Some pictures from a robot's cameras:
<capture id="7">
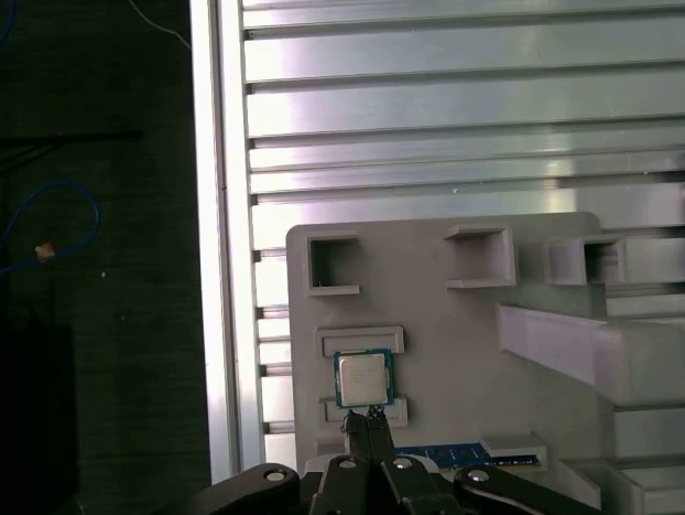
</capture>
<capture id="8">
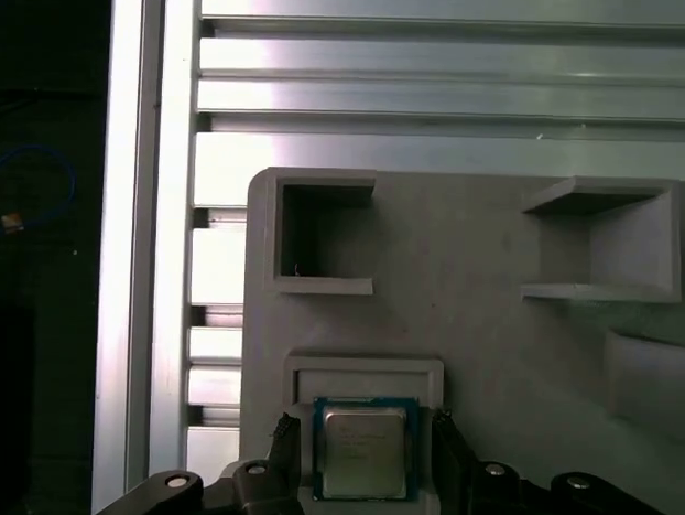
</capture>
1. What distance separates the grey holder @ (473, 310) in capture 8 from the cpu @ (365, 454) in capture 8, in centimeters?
Roughly 6.7 cm.
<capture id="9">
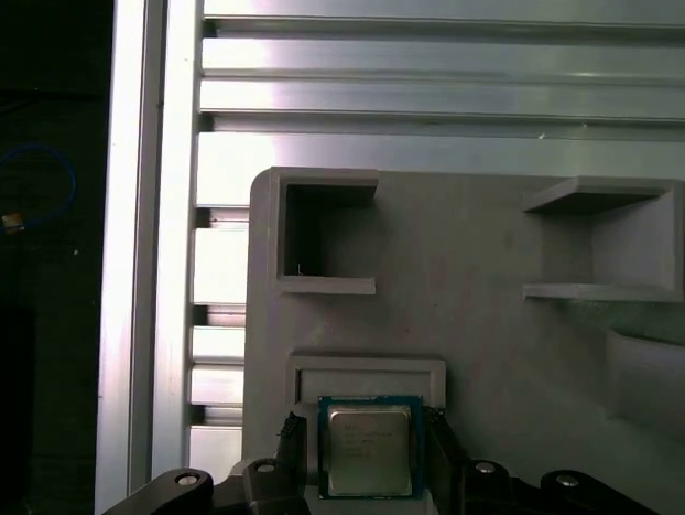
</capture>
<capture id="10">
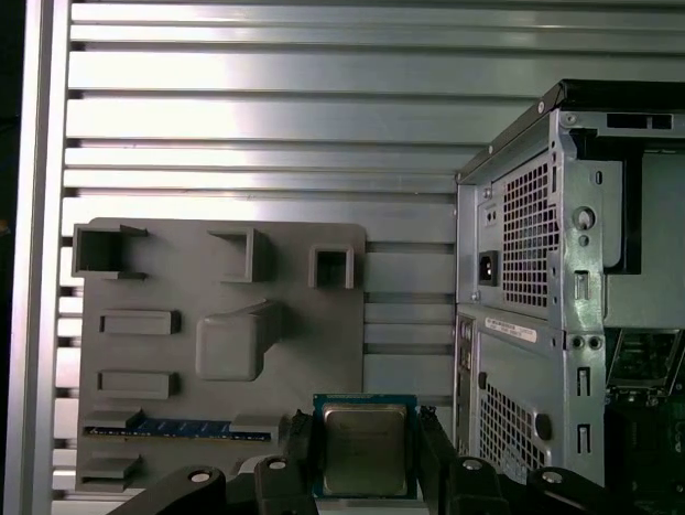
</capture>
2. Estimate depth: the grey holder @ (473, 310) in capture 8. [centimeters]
Roughly 16.9 cm.
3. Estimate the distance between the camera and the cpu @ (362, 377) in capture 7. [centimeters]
Roughly 28.1 cm.
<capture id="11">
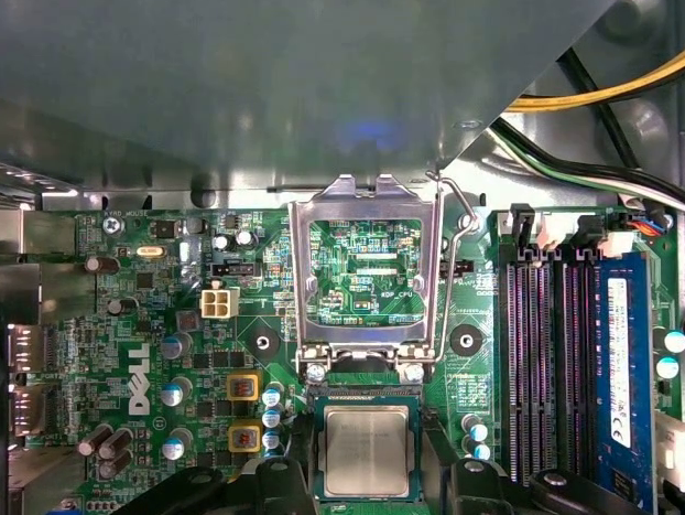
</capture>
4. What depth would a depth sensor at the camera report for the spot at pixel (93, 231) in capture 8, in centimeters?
Roughly 104.1 cm.
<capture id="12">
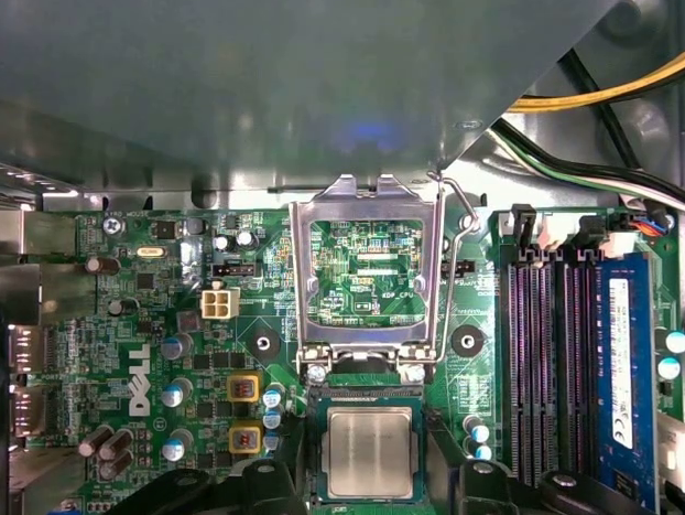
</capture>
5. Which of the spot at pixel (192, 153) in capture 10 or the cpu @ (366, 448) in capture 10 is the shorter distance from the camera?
The cpu @ (366, 448) in capture 10.
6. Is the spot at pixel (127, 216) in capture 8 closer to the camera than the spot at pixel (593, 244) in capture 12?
No.
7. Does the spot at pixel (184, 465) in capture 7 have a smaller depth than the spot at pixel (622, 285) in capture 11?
No.
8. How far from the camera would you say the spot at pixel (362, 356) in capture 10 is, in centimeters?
Roughly 33.8 cm.
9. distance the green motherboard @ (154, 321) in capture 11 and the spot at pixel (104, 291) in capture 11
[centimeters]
Roughly 2.2 cm.
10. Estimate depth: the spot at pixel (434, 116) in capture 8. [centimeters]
Roughly 18.0 cm.
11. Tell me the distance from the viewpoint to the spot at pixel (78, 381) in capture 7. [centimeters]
Roughly 114.4 cm.
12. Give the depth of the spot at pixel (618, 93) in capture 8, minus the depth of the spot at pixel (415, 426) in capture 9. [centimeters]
3.1 cm.
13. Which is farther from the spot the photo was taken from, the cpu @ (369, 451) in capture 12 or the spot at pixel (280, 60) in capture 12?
The cpu @ (369, 451) in capture 12.
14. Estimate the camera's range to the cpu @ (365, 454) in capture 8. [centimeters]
Roughly 15.3 cm.
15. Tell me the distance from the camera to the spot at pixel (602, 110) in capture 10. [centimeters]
Roughly 17.8 cm.
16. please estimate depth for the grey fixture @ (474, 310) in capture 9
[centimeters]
Roughly 17.0 cm.
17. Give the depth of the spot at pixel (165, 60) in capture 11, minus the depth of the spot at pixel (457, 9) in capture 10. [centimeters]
-28.8 cm.
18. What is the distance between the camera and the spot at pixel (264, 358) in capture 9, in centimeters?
Roughly 16.9 cm.
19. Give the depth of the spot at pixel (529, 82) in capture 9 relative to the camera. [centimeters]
Roughly 18.1 cm.
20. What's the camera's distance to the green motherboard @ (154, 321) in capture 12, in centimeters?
Roughly 16.1 cm.
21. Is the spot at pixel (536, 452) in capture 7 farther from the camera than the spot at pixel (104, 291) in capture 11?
Yes.
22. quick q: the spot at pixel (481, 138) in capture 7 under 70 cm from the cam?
Yes.
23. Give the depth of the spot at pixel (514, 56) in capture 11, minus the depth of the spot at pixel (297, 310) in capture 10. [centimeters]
-27.2 cm.
